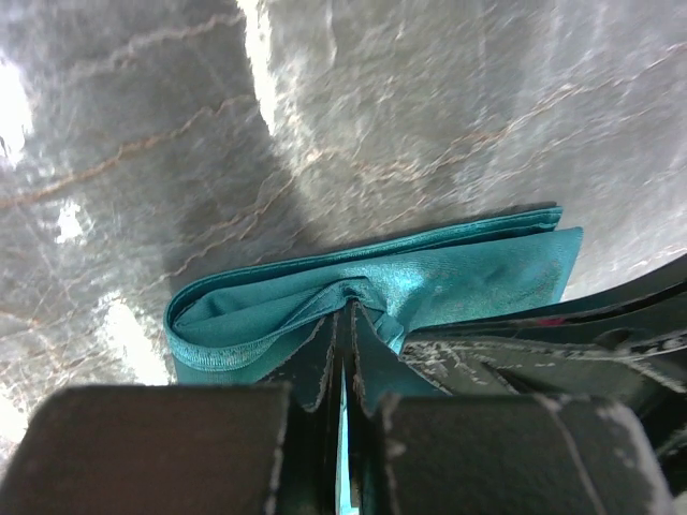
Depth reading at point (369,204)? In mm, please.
132 millimeters
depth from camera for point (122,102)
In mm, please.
88 millimeters
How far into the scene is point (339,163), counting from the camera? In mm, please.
118 millimeters
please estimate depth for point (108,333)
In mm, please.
123 millimeters
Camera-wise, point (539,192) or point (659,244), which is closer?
point (539,192)
